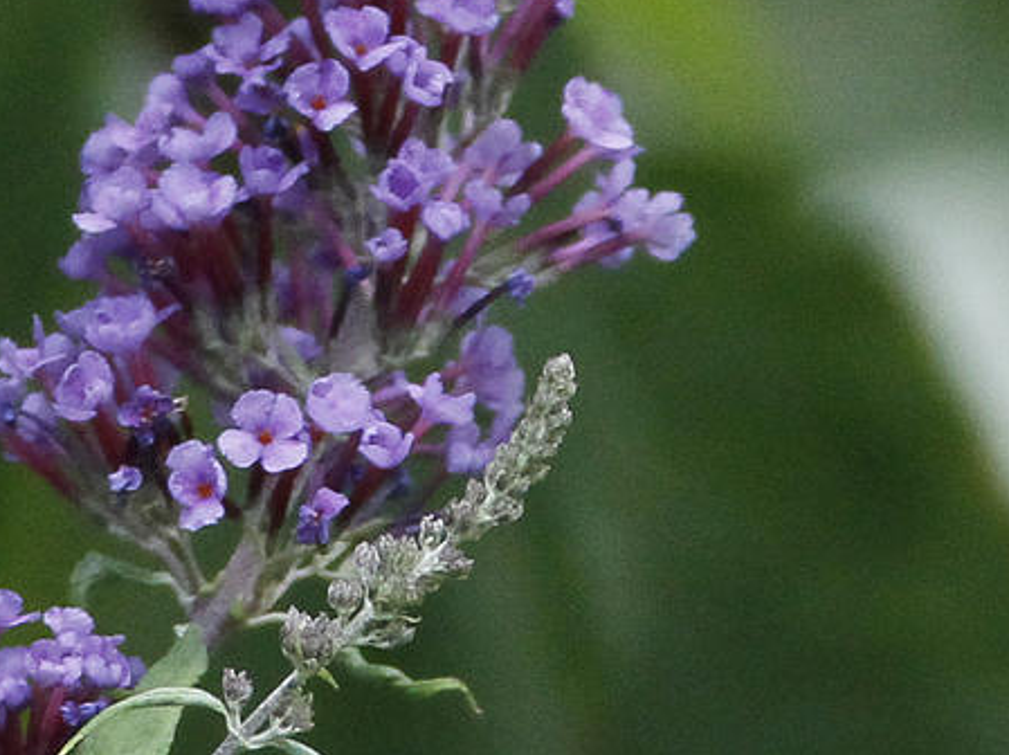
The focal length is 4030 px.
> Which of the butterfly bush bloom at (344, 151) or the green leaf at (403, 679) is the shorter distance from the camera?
The green leaf, by the look of it.
